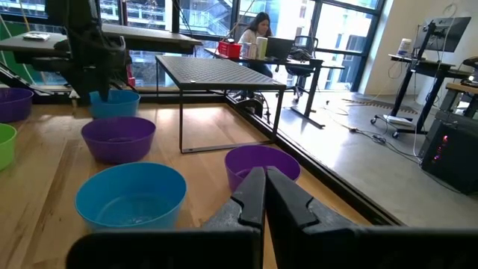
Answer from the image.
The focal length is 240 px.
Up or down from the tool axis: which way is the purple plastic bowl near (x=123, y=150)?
Go down.
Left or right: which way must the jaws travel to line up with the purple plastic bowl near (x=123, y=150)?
It's left for the purple plastic bowl near (x=123, y=150).
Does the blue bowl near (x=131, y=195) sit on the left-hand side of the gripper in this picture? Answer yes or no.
yes
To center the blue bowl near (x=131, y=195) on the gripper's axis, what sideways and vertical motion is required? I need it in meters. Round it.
The gripper should go 0.16 meters left and 0.13 meters down.
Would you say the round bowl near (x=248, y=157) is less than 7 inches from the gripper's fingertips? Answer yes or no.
no
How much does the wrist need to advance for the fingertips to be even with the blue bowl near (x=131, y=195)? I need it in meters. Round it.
0.18 meters from the fingertips.
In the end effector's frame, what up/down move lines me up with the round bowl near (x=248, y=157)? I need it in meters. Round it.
It's 0.13 meters down in the gripper's frame.
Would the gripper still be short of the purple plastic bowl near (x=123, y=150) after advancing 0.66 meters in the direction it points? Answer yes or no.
no
